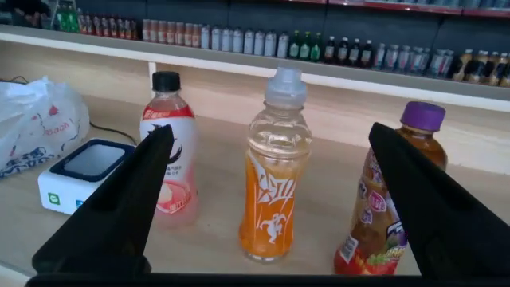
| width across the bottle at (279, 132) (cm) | 6 |
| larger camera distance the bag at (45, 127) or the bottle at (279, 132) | bag |
